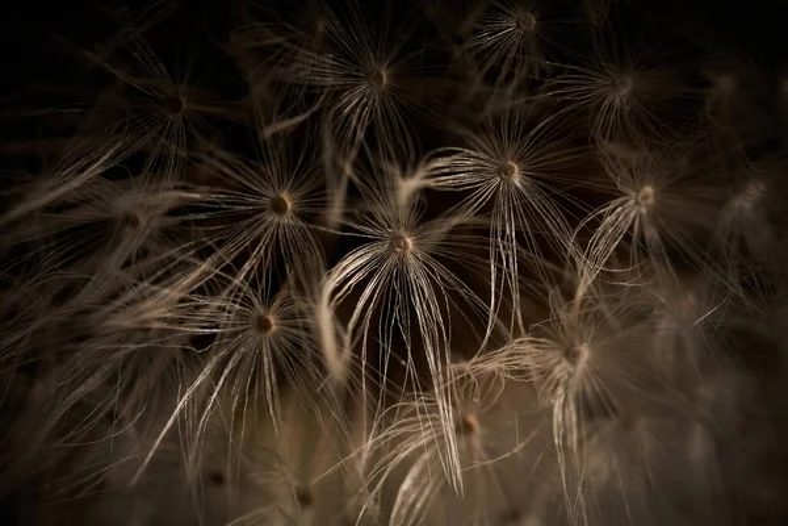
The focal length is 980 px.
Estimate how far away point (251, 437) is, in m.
0.03
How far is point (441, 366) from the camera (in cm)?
3.3
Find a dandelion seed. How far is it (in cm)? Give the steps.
Location: (399, 288)
Edge pixels: (394, 172), (455, 464)
Apparent size = sqrt((455 - 394)^2 + (464 - 172)^2) = 298 px
True size: about 1.0 cm
Depth = focal length * true size / apparent size = 980 * 1.0 / 298 = 3.3 cm
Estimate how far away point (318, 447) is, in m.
0.03
